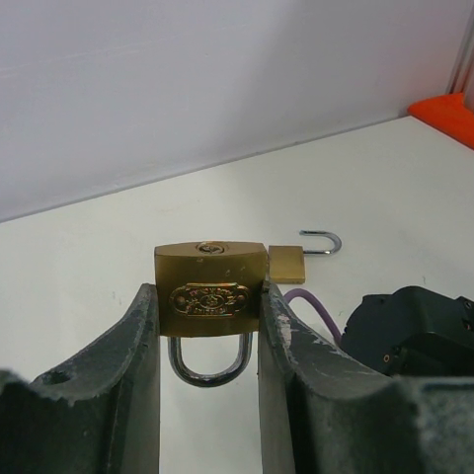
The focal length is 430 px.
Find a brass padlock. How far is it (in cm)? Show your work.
Location: (210, 274)
Edge pixels: (157, 290), (262, 287)
Apparent size = sqrt((262 - 157)**2 + (290 - 287)**2) = 105 px
Actual size ~ 3.4 cm
Distance = focal length * actual size / apparent size = 430 * 3.4 / 105 = 13.9 cm
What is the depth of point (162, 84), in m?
0.716
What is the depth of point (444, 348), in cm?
23.9
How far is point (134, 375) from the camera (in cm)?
7.5
